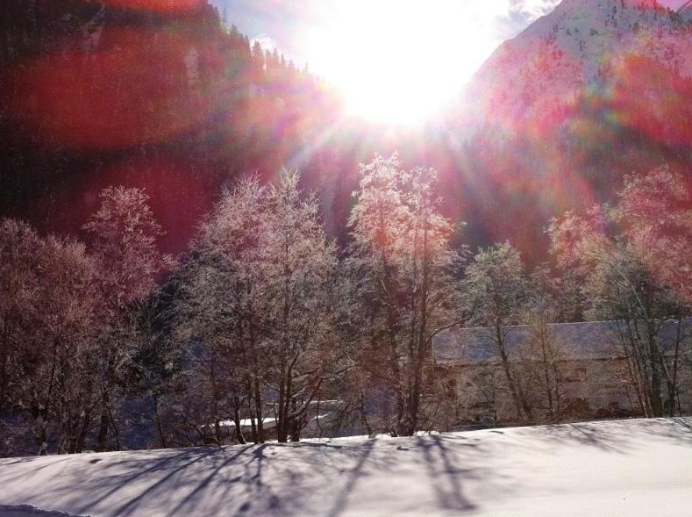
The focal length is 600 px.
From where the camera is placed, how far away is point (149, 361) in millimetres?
27955

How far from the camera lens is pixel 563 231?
29697 mm

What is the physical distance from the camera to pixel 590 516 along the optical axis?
6.59 m

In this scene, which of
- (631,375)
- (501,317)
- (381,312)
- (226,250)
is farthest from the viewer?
(501,317)

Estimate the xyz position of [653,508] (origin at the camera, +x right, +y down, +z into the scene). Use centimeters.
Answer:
(358, 291, 665)

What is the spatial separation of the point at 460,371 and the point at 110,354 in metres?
22.7

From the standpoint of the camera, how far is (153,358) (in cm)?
2730

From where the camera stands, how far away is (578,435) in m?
13.4

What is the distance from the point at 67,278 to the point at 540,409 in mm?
26381

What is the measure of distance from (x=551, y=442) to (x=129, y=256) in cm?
1727

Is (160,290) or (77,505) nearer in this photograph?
(77,505)

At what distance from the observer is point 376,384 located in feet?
86.2

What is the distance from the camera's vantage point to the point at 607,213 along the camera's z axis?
1047 inches

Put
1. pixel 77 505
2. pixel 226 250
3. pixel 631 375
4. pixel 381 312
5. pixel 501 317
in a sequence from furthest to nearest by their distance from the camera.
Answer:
pixel 501 317 > pixel 631 375 > pixel 381 312 > pixel 226 250 > pixel 77 505

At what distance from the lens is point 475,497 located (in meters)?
8.23

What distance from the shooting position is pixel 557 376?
111 feet

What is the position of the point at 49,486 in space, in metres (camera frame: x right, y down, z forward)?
(-5.62, 4.35, 11.52)

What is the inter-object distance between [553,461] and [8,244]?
2498 cm

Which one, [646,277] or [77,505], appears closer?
[77,505]

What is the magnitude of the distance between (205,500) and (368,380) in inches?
670

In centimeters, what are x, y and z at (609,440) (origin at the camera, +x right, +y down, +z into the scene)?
(573, 395, 1252)

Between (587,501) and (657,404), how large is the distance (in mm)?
19755

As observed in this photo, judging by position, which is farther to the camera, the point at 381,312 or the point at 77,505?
the point at 381,312
